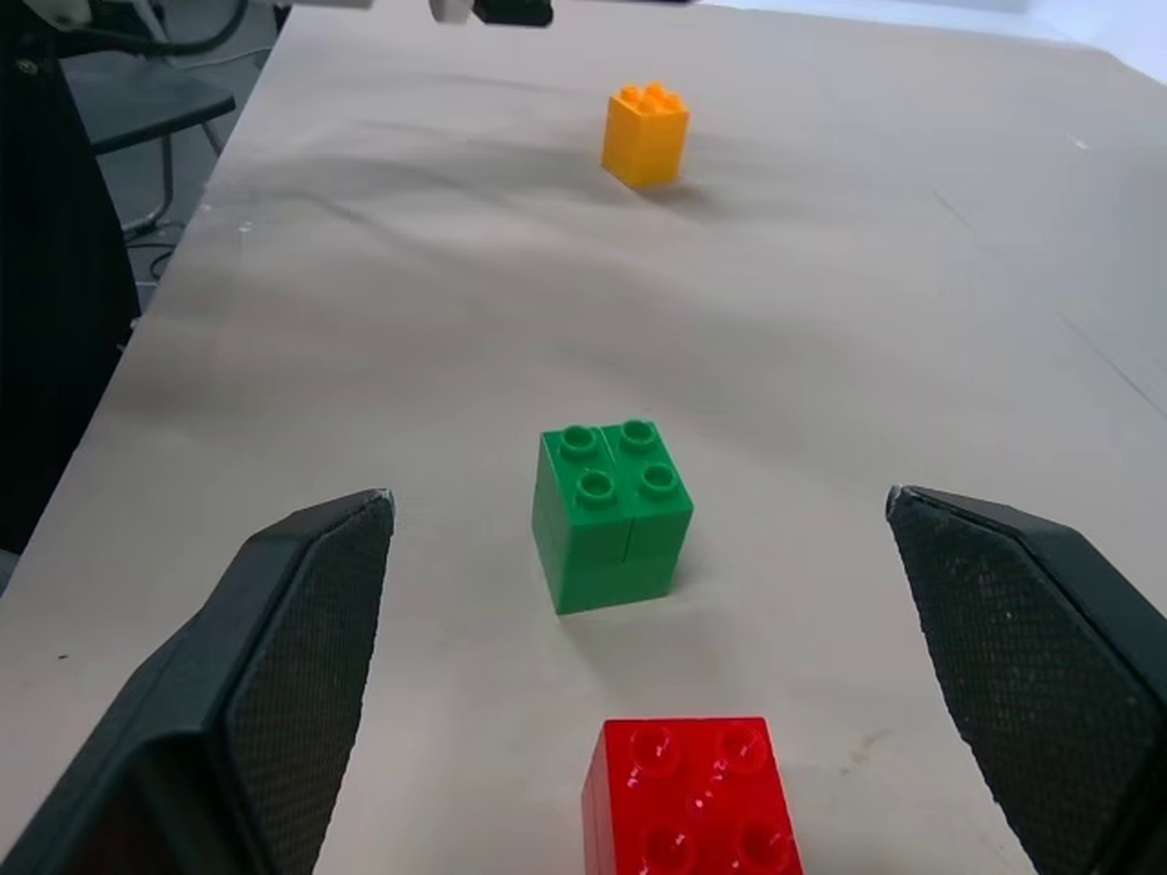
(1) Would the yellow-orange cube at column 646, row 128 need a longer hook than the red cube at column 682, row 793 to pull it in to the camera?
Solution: yes
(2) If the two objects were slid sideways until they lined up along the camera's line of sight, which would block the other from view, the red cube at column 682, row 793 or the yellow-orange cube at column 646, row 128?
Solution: the red cube
